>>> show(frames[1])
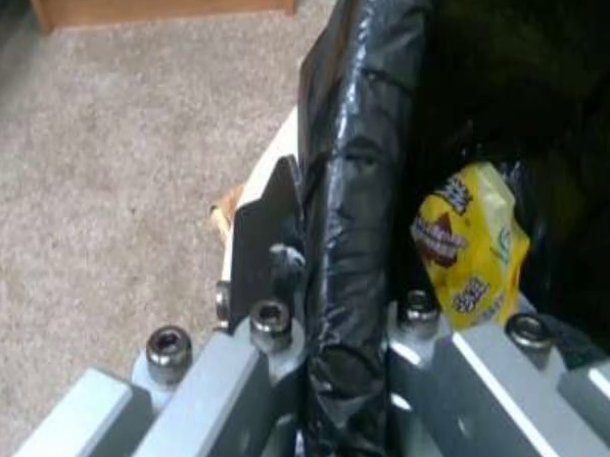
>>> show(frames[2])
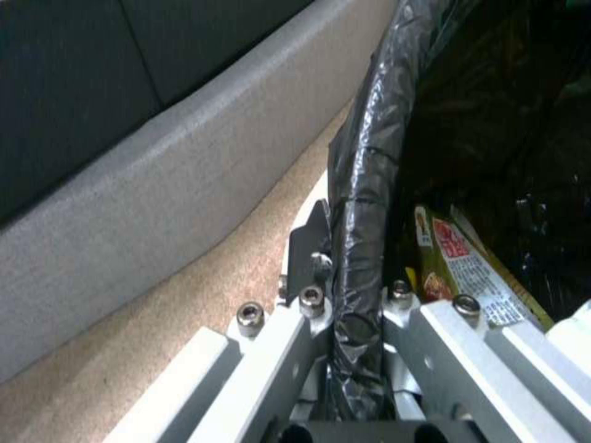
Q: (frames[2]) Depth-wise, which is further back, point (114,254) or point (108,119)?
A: point (114,254)
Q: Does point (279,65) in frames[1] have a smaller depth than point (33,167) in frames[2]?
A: nope
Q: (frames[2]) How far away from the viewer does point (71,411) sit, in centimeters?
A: 38.0 cm
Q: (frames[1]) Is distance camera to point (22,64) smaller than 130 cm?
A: yep
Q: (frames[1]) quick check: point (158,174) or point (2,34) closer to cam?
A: point (158,174)
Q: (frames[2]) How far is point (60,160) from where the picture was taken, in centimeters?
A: 31.1 cm
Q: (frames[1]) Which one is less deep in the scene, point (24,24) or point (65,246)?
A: point (65,246)
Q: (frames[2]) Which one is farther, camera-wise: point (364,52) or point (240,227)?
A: point (364,52)
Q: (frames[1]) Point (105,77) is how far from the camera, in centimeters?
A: 64.6 cm
